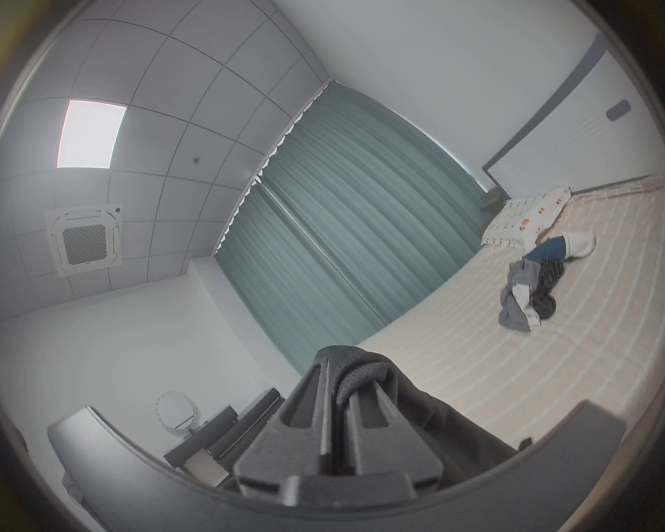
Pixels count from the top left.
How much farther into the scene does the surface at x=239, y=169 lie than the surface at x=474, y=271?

around 1.00 meters

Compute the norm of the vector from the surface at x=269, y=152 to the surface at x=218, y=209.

around 1.09 meters

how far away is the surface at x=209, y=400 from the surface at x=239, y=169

around 3.05 meters

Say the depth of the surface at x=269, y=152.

around 2.14 meters

